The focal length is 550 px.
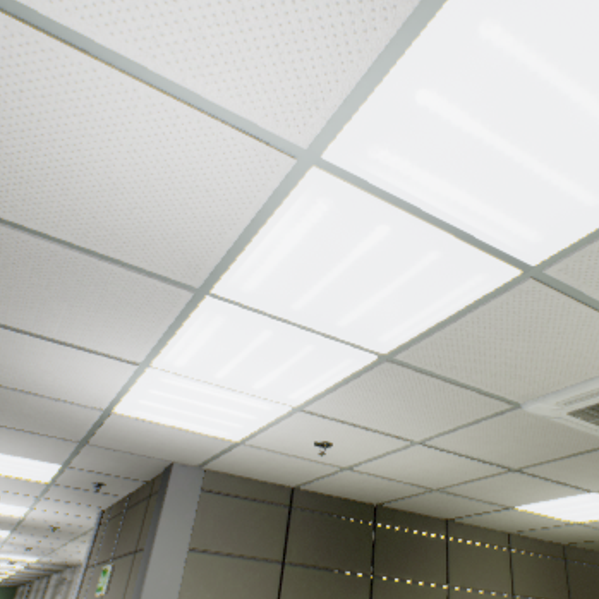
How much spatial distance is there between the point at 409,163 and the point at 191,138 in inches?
26.7

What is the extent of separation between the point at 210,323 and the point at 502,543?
5.49 m

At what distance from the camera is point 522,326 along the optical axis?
7.96 feet

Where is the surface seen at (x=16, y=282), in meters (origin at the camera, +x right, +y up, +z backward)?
(-1.26, 0.08, -2.65)

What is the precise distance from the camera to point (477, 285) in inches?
86.5

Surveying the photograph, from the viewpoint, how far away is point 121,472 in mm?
5695

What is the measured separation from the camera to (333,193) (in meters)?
1.85

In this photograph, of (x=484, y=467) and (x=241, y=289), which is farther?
(x=484, y=467)

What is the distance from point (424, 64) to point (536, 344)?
64.5 inches

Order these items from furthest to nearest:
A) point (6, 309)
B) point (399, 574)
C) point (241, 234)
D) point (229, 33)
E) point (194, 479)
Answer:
point (399, 574) > point (194, 479) > point (6, 309) > point (241, 234) > point (229, 33)

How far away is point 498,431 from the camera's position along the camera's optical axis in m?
3.61

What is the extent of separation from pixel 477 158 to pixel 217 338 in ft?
5.62

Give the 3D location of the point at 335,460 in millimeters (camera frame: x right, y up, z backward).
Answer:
(325, -1349, -4593)

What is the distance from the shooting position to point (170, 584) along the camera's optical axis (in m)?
4.69

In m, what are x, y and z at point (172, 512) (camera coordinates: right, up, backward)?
(-1.07, -1.85, -4.93)

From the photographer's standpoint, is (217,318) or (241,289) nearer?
(241,289)

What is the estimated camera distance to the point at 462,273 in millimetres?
2141

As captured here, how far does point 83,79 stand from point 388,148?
88 centimetres

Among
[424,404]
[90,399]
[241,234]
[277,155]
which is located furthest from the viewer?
[90,399]

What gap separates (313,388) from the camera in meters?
3.32

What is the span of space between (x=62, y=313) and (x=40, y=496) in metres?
5.44

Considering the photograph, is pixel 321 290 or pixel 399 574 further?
pixel 399 574

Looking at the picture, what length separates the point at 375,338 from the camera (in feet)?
8.84
